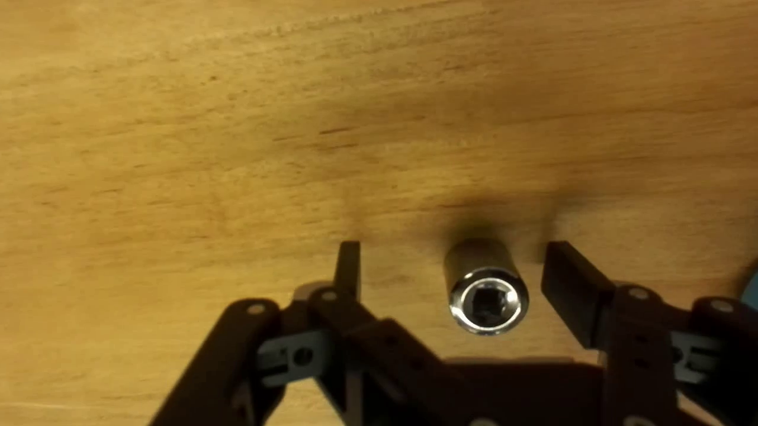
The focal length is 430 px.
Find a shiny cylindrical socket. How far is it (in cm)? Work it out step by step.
Position in the image: (488, 291)
Edges: (460, 242), (504, 332)
Apparent size = √((504 − 460)² + (332 − 242)²) = 100 px
Real size ≈ 3.6 cm
Depth = focal length × real size / apparent size = 430 × 3.6 / 100 = 15.5 cm
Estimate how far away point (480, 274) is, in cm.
14.6
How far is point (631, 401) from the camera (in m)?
0.074
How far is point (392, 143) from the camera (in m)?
0.160
